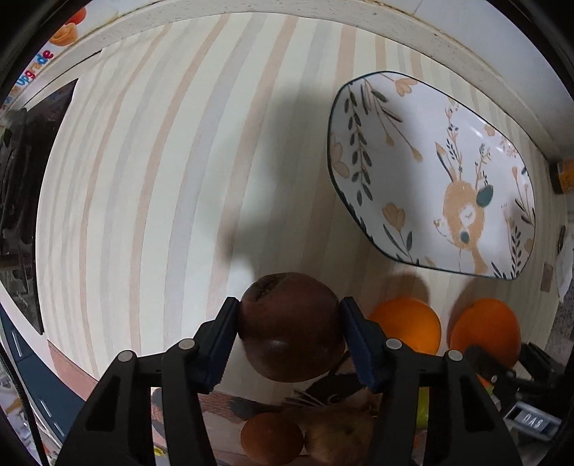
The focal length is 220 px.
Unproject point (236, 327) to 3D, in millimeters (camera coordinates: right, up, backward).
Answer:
(-27, -44, -106)

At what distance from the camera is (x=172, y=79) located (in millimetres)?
147

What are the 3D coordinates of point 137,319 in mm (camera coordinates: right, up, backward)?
(-142, -71, -162)

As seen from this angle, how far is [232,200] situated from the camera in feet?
0.52

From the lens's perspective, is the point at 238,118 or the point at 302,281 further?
the point at 238,118

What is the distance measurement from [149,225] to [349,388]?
23.3cm

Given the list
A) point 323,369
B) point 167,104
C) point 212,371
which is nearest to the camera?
point 212,371

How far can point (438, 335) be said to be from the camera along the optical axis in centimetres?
12.6

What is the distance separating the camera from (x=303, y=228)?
16.2 centimetres

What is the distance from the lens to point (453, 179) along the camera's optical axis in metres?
0.16

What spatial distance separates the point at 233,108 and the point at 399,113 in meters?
0.14

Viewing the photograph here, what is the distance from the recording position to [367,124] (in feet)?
0.49

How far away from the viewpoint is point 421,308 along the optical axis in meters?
0.14

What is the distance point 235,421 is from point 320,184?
9.74 inches

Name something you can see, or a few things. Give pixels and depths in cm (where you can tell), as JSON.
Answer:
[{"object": "brown fruit", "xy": [287, 322], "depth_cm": 9.7}, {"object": "deer plate", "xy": [362, 107]}]

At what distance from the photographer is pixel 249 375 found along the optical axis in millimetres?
169

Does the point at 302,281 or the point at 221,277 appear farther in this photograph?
the point at 221,277

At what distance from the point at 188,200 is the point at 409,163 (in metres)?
0.18
